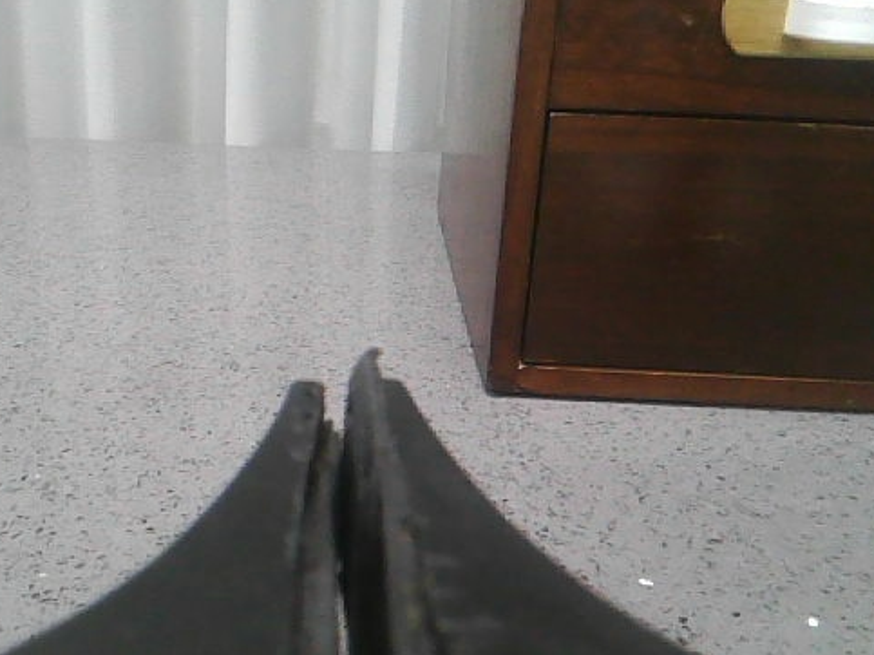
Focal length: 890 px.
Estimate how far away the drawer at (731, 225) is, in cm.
35.1
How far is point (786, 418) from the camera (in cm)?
34.6
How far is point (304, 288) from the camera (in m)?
0.461
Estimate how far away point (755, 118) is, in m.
0.320
